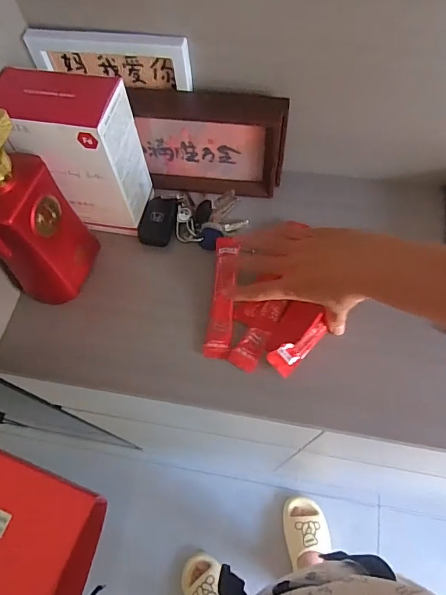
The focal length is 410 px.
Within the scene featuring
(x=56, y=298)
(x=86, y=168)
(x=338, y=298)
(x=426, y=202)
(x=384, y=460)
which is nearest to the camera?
(x=338, y=298)

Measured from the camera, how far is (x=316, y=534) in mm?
1150

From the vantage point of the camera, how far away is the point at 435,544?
3.771ft

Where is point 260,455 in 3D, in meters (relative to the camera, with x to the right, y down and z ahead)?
(0.118, 0.495, 1.284)

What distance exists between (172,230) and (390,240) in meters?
0.28

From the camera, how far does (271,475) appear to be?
4.144ft

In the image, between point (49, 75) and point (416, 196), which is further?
point (416, 196)

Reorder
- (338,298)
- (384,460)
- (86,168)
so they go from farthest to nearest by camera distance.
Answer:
(384,460), (86,168), (338,298)

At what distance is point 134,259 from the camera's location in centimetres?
50.7

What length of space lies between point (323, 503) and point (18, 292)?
43.95 inches

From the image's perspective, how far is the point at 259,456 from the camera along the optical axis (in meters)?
1.29

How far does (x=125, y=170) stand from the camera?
0.44m

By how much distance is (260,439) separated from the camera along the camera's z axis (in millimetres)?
1300

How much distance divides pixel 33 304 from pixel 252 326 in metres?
0.26

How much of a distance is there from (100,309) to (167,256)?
0.10m

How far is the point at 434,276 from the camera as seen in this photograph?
302 millimetres

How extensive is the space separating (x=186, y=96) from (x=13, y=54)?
18.0 centimetres

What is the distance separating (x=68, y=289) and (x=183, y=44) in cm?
28.9

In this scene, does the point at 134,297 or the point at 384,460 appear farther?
the point at 384,460

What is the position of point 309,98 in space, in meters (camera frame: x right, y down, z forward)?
(0.125, -0.288, 0.592)

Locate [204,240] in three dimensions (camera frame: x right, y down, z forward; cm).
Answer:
(-2.3, -7.1, 50.5)

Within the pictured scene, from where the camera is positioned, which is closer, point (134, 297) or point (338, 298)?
point (338, 298)

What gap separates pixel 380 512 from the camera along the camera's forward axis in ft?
4.03
